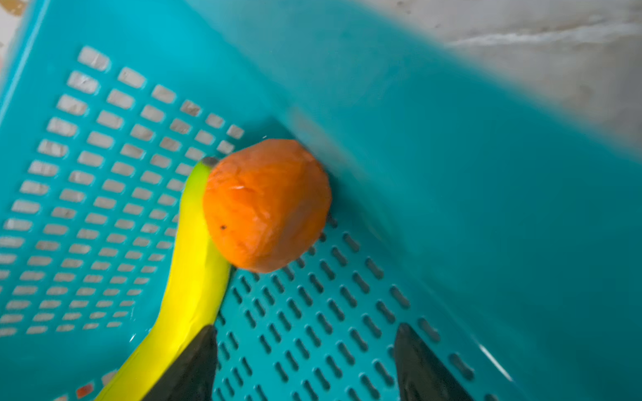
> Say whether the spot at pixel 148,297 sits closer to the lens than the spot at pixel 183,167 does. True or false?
false
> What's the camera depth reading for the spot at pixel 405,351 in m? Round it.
approximately 0.09 metres
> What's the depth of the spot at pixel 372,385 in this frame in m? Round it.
approximately 0.13 metres
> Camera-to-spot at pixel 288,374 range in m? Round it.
approximately 0.15 metres
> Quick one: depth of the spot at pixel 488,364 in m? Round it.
approximately 0.11 metres
